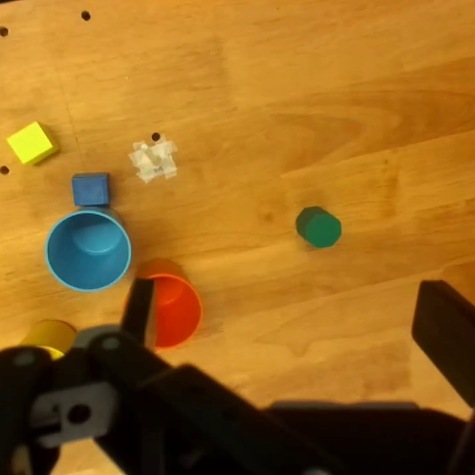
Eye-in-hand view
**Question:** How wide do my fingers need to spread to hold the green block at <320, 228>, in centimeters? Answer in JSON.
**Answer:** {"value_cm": 5.0}

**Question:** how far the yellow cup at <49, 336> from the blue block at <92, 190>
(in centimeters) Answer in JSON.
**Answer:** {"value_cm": 15.5}

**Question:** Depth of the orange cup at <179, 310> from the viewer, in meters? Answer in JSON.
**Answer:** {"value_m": 0.526}

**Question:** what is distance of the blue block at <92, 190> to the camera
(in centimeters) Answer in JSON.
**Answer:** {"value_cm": 48.2}

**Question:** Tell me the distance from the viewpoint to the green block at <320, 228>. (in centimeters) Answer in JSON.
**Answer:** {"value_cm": 50.5}

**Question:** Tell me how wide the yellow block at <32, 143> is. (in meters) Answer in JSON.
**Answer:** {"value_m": 0.039}

